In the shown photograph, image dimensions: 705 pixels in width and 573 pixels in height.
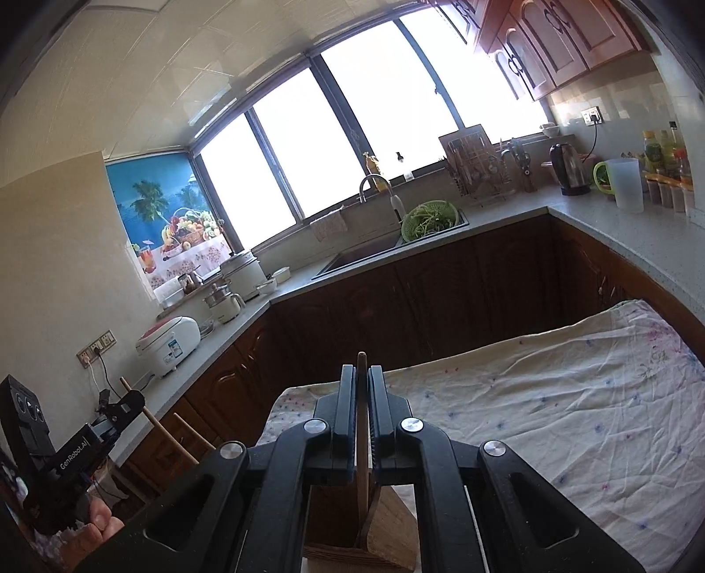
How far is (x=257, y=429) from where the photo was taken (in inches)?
43.36

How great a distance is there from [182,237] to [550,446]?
222.0 cm

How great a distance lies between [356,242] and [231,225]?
3.940 feet

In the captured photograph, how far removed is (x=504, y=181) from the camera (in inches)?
45.33

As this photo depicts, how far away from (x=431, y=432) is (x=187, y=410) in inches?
42.61

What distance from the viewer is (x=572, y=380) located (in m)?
0.285

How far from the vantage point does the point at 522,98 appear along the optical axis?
96.2cm

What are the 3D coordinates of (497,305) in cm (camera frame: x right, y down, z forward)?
(61.7, 1.2, 109.6)

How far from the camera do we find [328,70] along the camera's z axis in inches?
53.63

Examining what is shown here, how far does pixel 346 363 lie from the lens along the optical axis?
1.474m

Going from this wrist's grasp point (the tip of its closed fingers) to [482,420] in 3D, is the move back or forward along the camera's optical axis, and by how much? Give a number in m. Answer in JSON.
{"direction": "forward", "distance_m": 0.193}

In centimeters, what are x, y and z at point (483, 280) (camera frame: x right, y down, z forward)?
(53.1, -9.3, 106.4)

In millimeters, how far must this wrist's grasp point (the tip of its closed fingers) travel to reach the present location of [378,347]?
1262

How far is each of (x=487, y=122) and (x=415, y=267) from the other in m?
1.144

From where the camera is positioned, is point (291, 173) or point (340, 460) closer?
point (340, 460)

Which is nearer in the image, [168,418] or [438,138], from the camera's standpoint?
[168,418]

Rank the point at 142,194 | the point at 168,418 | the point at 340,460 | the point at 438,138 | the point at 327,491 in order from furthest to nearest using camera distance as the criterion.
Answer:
1. the point at 142,194
2. the point at 438,138
3. the point at 168,418
4. the point at 327,491
5. the point at 340,460

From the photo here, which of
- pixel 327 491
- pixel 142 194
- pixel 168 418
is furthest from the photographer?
pixel 142 194

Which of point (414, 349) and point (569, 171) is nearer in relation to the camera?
point (569, 171)

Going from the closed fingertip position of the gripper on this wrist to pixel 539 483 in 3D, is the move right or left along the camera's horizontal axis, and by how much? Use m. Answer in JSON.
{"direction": "right", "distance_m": 0.045}

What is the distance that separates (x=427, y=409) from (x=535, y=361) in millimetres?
187

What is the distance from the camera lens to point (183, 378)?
2.936 feet

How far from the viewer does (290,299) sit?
1375mm

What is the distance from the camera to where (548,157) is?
1.047 metres

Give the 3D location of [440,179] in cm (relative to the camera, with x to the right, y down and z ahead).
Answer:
(47.3, -70.4, 139.3)

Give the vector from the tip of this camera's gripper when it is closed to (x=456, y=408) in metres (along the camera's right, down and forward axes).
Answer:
(0.145, 0.122, 0.235)

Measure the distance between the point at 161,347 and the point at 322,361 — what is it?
0.876 m
